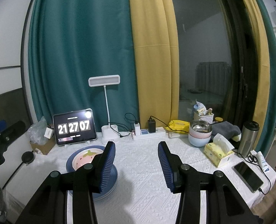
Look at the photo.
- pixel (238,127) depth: 46.1 cm
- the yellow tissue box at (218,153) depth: 36.9 cm
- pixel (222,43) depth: 89.6 cm
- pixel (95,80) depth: 52.4 cm
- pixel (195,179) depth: 6.2 cm
